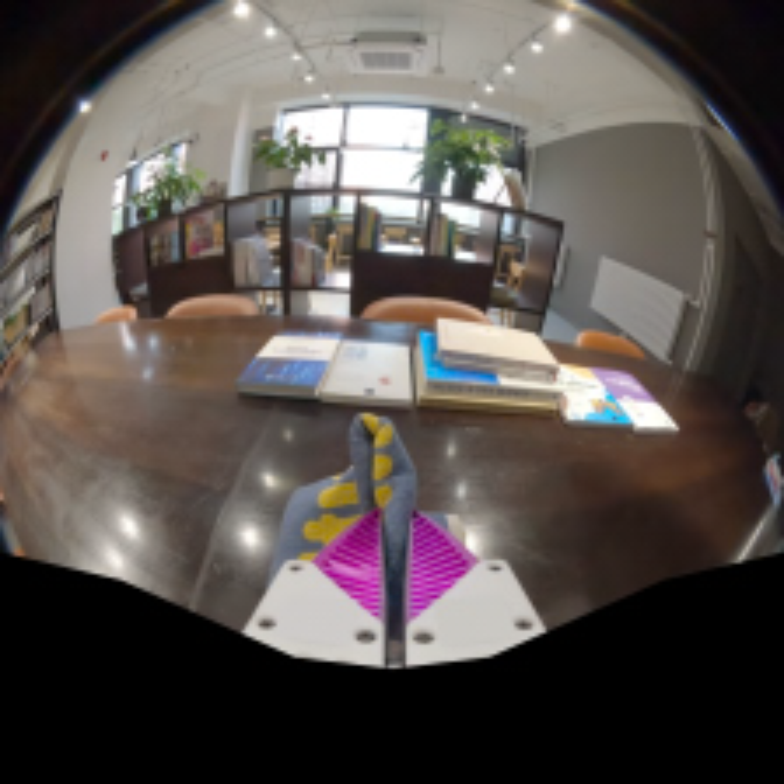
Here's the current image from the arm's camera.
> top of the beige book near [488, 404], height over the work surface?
Approximately 2.4 centimetres
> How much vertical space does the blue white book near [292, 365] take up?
Approximately 3.5 centimetres
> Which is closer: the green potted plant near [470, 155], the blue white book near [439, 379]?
The blue white book
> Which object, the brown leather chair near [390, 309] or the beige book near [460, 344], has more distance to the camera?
The brown leather chair
